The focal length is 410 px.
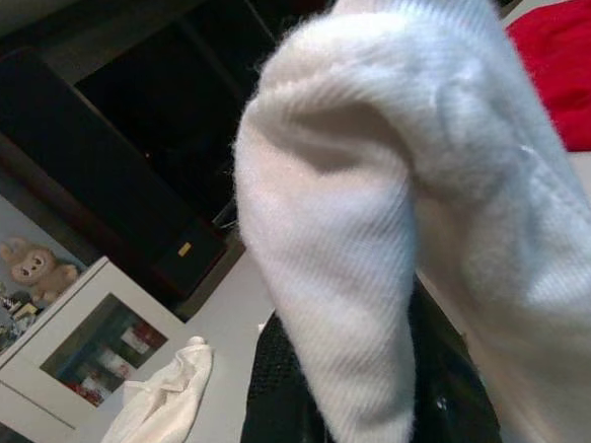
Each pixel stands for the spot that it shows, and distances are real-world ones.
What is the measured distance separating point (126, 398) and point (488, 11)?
77.5cm

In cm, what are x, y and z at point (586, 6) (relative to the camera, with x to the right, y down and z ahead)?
(38.8, -28.7, 53.2)

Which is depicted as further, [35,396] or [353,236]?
[35,396]

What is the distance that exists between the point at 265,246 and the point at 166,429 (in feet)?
1.81

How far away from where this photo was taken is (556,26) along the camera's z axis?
0.56 metres

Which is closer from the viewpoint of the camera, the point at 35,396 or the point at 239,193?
the point at 239,193

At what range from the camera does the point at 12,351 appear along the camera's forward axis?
104.5cm

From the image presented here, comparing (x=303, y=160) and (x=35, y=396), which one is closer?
(x=303, y=160)

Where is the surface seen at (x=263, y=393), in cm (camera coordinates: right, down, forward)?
(-0.5, 2.7, 6.5)

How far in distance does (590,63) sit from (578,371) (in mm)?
503

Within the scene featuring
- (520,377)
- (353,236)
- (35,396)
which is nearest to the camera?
(353,236)

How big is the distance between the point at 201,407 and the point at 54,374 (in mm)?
762

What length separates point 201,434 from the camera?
49.5 cm

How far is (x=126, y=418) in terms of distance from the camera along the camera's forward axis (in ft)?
1.96

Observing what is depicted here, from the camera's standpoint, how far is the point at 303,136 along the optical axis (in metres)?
0.06

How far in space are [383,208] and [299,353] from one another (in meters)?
0.02

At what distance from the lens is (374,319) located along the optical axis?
5.5 centimetres

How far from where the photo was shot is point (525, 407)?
8.1 centimetres

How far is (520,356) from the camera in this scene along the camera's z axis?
0.07 meters

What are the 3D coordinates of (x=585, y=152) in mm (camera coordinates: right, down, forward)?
(277, -66, 380)

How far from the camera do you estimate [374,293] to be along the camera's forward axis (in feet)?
0.18

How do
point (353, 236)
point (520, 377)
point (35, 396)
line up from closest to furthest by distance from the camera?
point (353, 236) → point (520, 377) → point (35, 396)

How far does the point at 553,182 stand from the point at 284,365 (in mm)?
49
